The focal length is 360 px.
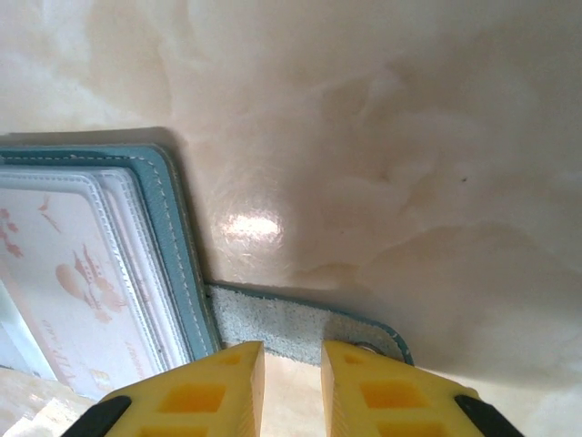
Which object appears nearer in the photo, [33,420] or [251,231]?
[251,231]

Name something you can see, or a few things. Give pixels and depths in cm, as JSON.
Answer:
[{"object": "holder", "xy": [174, 228], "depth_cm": 9.0}]

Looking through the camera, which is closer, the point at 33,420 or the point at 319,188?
the point at 319,188

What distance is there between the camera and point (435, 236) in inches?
2.91

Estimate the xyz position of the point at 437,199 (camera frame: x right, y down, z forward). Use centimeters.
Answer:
(2.9, -0.4, 7.0)

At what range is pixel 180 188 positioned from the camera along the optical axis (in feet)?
0.292

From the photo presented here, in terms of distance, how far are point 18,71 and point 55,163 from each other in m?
0.024

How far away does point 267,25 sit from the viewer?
6.5cm

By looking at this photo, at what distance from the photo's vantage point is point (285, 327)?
98 mm

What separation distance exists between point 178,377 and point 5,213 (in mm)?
74

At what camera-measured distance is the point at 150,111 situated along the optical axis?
0.082 metres

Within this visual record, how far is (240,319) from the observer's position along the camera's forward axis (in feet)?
0.337

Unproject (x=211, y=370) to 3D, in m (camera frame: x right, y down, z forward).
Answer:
(-0.016, 0.030, 0.073)

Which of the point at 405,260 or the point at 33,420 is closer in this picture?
the point at 405,260

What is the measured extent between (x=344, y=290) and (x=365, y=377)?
2.3cm

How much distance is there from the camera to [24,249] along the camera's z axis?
0.349 feet

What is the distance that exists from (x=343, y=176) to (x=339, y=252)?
19mm

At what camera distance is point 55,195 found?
9.1 cm
